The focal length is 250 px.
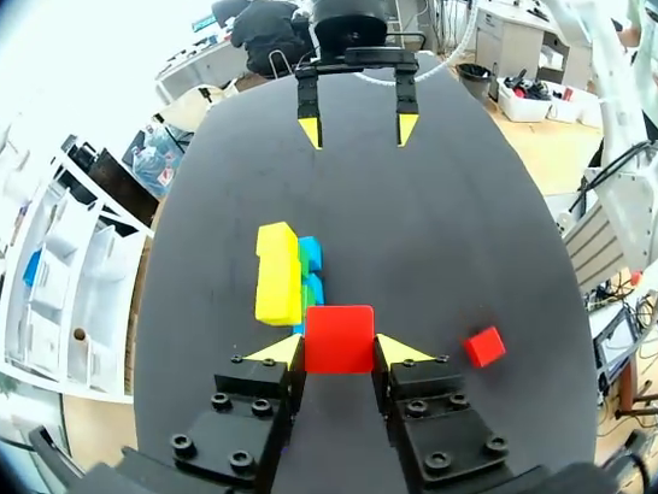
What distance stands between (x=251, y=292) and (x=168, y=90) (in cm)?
309.7

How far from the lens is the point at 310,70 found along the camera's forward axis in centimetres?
22.4

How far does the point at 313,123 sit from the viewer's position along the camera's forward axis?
0.245 m

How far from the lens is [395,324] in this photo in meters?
0.257

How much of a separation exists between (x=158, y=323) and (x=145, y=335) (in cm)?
4.3

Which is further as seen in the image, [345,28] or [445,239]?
[445,239]

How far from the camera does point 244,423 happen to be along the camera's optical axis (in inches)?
2.10

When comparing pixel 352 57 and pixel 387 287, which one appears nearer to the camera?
pixel 352 57

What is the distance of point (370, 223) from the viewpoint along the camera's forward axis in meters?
0.321

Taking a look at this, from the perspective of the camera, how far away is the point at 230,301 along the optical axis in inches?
12.55

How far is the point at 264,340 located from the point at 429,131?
1.325 ft

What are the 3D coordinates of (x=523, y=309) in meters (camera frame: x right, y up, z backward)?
(0.221, -0.073, -0.221)

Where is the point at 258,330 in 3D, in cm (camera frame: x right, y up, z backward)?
(-8.7, -10.2, -29.1)

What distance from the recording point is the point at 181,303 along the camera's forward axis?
1.110ft

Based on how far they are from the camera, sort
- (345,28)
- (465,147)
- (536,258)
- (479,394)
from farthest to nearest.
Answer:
(465,147) → (536,258) → (479,394) → (345,28)

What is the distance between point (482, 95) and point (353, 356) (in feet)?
6.668

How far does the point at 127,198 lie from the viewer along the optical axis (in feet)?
4.747

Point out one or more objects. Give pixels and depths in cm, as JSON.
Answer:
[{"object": "red cube", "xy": [339, 335], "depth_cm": 10.5}]
